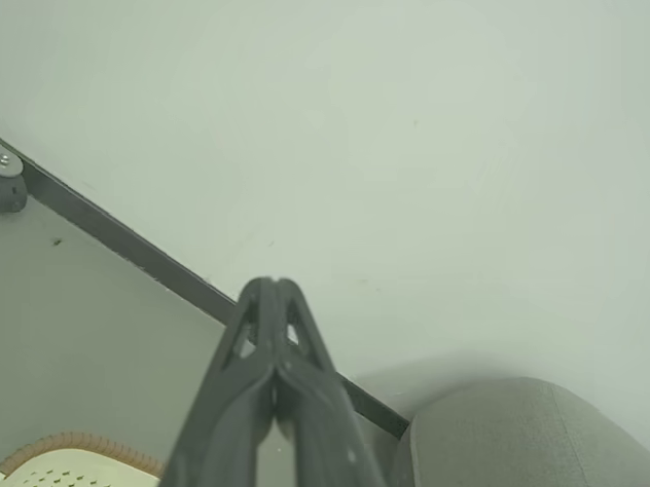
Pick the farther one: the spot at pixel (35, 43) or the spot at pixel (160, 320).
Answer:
the spot at pixel (160, 320)
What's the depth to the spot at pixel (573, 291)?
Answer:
about 73.3cm
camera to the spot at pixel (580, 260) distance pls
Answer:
about 70.5cm
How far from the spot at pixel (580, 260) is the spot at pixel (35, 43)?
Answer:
about 75.4cm
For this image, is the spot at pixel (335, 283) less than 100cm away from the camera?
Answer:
yes
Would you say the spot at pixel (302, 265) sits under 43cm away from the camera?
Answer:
no
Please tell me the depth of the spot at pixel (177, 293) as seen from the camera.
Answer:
about 78.4cm
